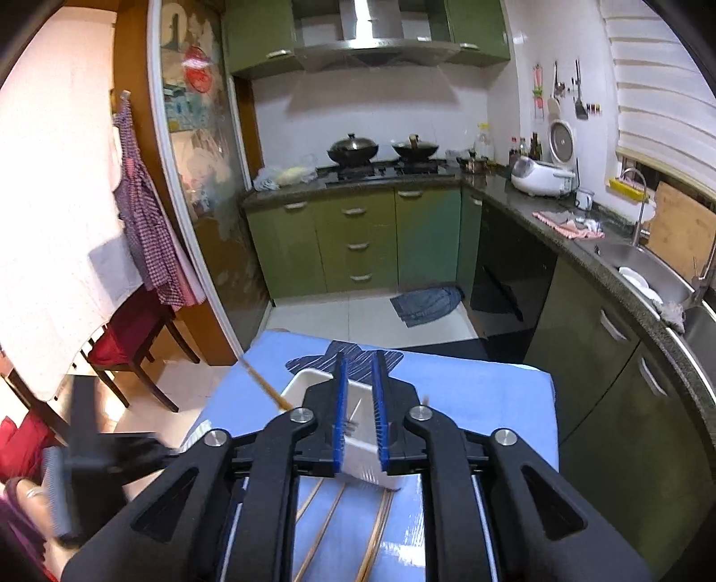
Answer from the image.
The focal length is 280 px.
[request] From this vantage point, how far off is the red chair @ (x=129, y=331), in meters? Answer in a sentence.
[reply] The red chair @ (x=129, y=331) has a depth from the camera of 0.99 m.
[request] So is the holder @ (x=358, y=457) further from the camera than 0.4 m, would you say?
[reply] no
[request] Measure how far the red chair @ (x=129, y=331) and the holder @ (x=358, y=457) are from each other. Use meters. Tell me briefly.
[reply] The red chair @ (x=129, y=331) and the holder @ (x=358, y=457) are 1.32 m apart.
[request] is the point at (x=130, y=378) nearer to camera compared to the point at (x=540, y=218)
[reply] no
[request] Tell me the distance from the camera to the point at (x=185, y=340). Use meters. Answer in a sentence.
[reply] Measured from the camera, the point at (x=185, y=340) is 1.51 m away.
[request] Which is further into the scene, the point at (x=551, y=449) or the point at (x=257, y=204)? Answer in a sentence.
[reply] In terms of distance to the camera, between the point at (x=551, y=449) and the point at (x=257, y=204) the larger belongs to the point at (x=257, y=204).
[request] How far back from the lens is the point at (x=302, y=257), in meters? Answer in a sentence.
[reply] From where the picture was taken, the point at (x=302, y=257) is about 1.70 m away.
